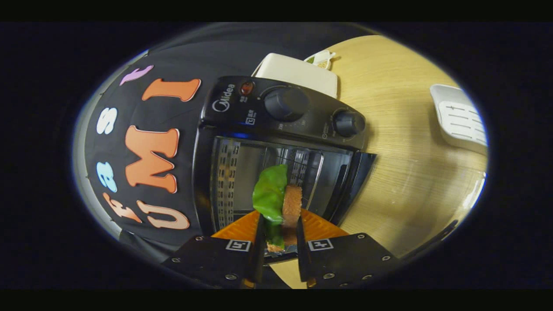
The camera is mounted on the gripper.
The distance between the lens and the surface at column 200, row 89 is 19.7 inches.
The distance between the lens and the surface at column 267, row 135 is 4.6 inches.
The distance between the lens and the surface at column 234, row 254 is 2.2 inches.
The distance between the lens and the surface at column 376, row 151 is 5.8 inches.
